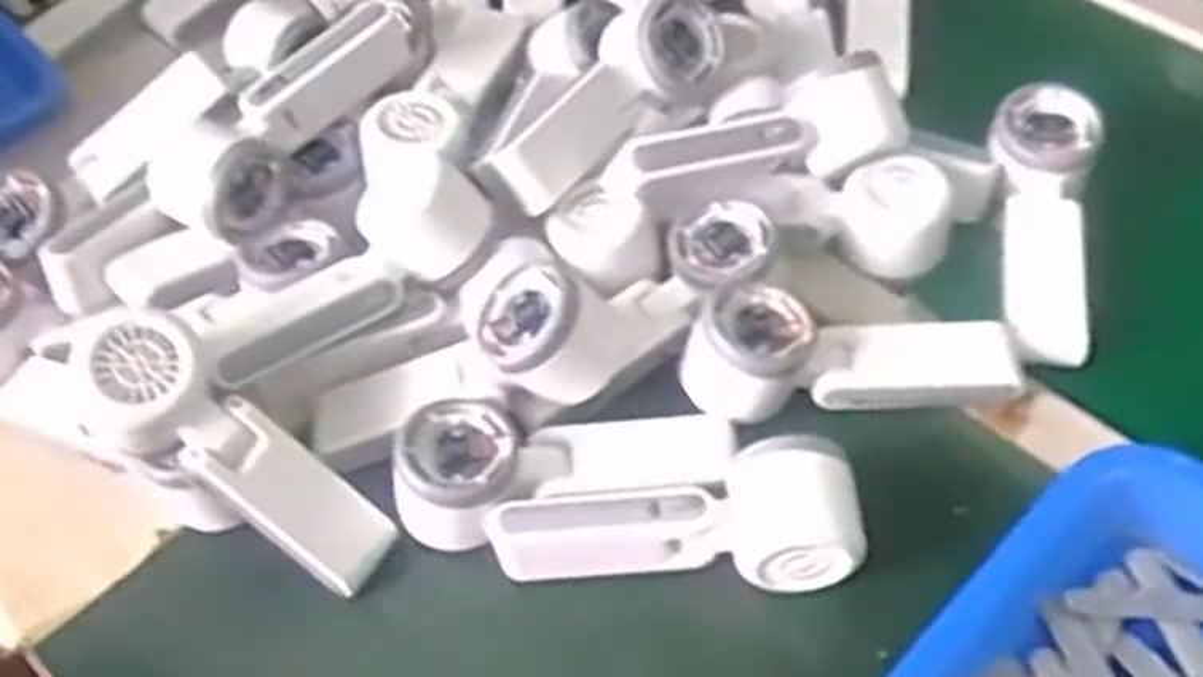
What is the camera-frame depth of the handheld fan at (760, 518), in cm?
59.3
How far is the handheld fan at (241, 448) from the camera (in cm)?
59.1
